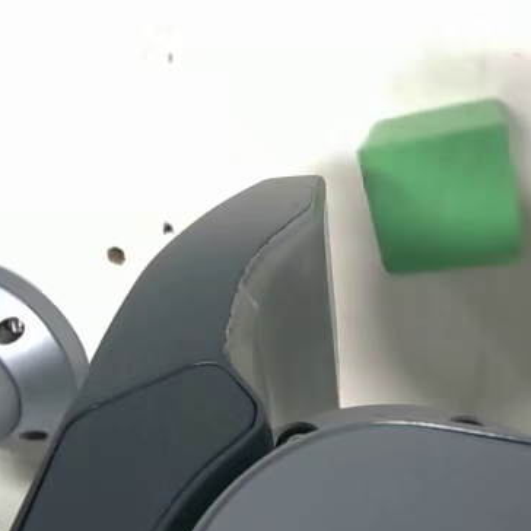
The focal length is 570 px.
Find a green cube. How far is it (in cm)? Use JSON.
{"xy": [444, 184], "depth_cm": 15.5}
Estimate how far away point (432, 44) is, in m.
0.179
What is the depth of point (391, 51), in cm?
18.2
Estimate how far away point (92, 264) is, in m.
0.245
